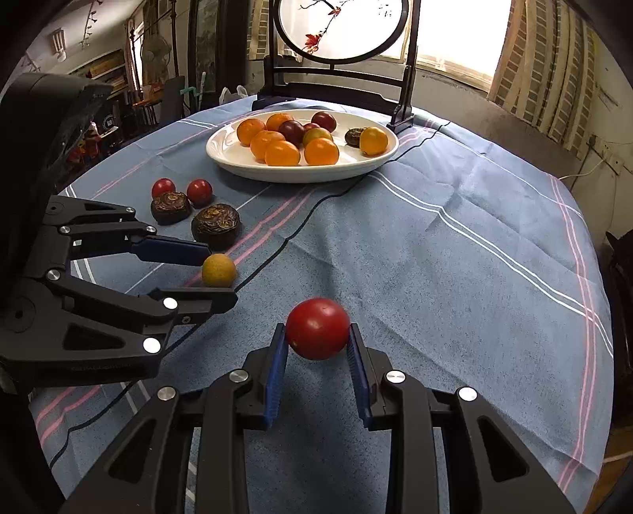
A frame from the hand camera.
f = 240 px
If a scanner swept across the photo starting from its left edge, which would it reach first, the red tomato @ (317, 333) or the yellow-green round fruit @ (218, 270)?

The yellow-green round fruit.

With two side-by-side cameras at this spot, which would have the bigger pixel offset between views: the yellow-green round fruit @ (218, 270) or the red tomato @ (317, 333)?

The red tomato.

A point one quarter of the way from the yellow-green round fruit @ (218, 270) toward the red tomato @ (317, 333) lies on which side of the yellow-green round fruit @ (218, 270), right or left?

Right.

